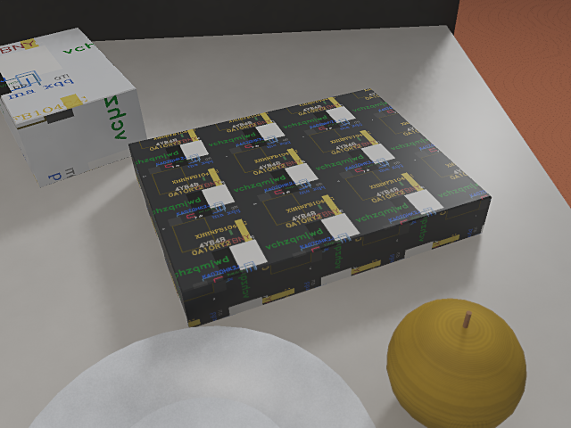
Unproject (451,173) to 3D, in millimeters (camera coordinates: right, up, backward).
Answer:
(122, 30, -415)

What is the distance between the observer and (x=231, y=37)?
0.700 m

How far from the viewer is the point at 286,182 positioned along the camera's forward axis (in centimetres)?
41.2

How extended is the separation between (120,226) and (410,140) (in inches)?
9.30

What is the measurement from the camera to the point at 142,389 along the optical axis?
1.031 ft

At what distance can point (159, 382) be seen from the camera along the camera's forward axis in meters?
0.318

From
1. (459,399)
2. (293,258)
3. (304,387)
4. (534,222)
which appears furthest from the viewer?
(534,222)

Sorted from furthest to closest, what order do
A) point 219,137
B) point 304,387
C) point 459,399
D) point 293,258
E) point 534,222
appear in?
point 219,137
point 534,222
point 293,258
point 304,387
point 459,399

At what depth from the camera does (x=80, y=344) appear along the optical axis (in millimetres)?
350

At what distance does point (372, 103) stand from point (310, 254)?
0.636 feet

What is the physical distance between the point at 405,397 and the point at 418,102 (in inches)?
14.13

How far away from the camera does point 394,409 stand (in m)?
0.311

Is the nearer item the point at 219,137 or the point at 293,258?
the point at 293,258

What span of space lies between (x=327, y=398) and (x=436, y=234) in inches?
5.93

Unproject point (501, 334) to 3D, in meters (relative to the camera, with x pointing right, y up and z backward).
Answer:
(0.105, -0.059, -0.274)

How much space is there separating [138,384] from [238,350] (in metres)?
0.058

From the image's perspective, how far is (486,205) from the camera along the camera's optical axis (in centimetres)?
39.8

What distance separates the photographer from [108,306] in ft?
1.225

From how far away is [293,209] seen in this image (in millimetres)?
388

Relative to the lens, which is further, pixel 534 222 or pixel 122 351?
pixel 534 222

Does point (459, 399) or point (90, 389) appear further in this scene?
point (90, 389)

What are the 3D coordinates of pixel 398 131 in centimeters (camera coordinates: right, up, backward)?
(9.2, 6.7, -46.0)

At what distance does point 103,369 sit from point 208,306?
2.77 inches
